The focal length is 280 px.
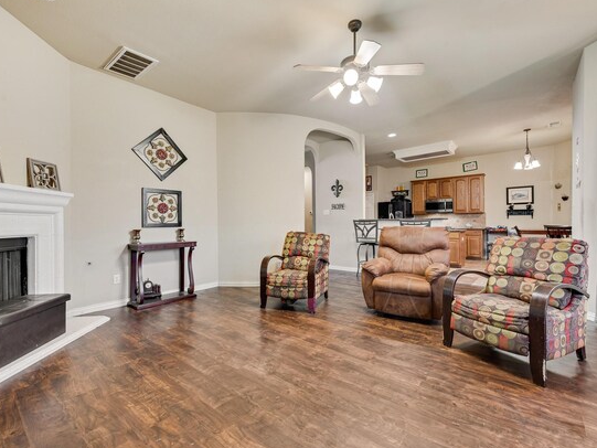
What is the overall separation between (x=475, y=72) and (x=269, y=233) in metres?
3.58

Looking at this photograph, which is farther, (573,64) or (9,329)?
(573,64)

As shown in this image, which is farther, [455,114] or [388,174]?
[388,174]

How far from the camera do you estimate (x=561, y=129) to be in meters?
5.45

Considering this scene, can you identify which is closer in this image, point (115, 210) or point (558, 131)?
point (115, 210)

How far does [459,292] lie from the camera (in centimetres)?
387

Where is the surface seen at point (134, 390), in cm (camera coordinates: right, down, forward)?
(-104, 105, 180)

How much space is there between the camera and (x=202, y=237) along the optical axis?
4.52 metres

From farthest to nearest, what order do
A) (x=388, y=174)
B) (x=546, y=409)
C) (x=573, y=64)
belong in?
(x=388, y=174), (x=573, y=64), (x=546, y=409)

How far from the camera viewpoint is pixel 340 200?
6.17 meters

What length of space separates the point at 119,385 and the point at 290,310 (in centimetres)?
188

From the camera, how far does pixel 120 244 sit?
11.9 ft

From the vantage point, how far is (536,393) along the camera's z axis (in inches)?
67.0

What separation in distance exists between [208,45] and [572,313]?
153 inches

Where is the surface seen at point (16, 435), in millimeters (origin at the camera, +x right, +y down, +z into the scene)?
(-1414, 1057, 1439)

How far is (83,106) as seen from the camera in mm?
3285

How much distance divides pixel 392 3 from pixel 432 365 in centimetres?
286

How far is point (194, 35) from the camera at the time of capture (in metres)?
2.73

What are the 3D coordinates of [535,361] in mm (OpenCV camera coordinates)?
(1530, 884, 1799)

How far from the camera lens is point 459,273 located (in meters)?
2.43

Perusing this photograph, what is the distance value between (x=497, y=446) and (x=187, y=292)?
3809 mm

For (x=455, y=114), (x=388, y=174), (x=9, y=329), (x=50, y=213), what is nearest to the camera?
(x=9, y=329)

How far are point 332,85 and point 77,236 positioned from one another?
10.8ft
